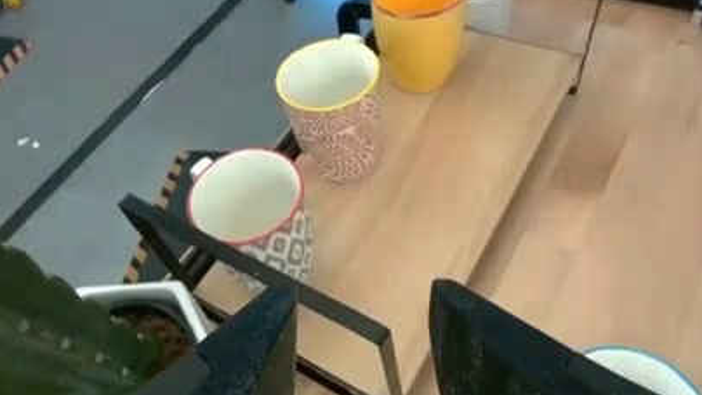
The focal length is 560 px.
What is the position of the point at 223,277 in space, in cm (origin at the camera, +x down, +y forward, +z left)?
(7.0, 48.2, 11.2)

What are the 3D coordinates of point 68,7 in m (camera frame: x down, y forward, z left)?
(-0.914, 2.610, 1.364)

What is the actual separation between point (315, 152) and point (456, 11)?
0.581ft

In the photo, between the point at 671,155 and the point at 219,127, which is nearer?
the point at 671,155

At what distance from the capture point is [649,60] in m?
0.642

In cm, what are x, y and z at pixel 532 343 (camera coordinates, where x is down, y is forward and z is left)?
(2.0, 7.9, -2.5)

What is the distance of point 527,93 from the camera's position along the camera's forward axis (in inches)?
22.90

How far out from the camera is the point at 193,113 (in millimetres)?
2054

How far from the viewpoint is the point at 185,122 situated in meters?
2.032

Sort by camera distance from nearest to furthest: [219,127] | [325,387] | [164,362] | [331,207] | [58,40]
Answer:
[164,362], [325,387], [331,207], [219,127], [58,40]

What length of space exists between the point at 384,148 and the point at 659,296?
0.268 meters

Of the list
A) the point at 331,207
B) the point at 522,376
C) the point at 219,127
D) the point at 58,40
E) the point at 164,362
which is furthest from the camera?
the point at 58,40

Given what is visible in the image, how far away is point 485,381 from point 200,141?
6.468 ft

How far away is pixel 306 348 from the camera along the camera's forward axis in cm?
43.9

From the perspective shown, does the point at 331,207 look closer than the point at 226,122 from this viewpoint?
Yes

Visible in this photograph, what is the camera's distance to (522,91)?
584 millimetres

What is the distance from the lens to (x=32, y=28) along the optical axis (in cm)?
254.4

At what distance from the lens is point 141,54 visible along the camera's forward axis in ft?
7.605

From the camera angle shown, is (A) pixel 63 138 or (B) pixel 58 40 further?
(B) pixel 58 40

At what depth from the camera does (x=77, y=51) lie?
2.392 metres

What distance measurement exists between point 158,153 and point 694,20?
1668 millimetres

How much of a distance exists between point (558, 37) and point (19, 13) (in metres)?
2.806

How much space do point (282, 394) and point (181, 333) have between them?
0.301 metres
